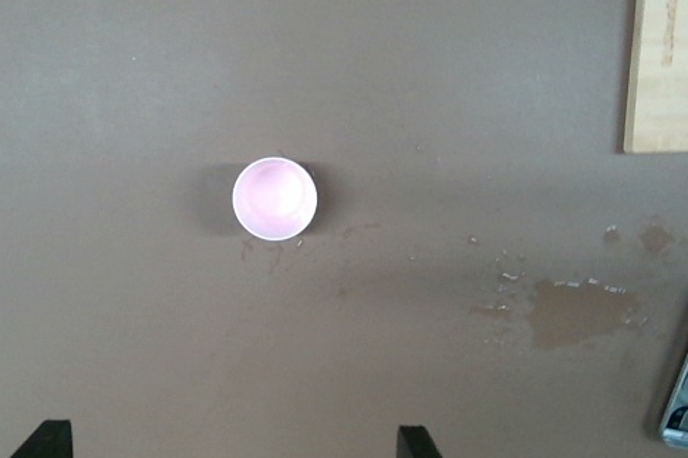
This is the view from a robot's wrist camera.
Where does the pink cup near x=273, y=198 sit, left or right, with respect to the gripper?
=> Right.
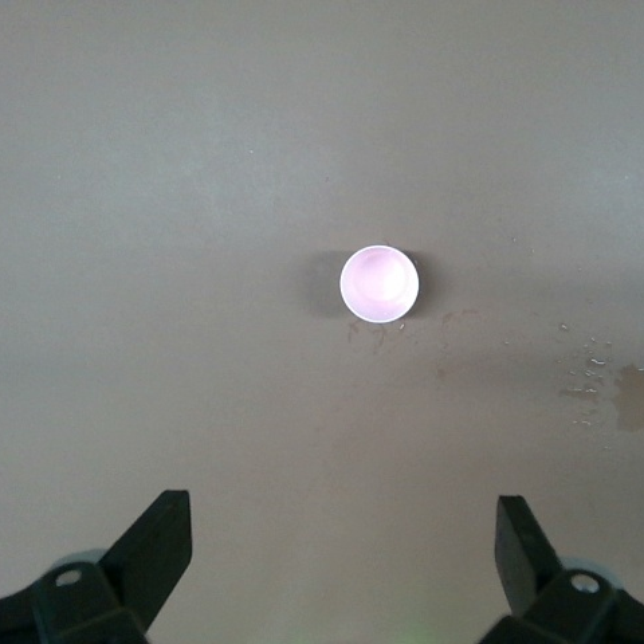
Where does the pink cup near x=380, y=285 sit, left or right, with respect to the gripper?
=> Right.
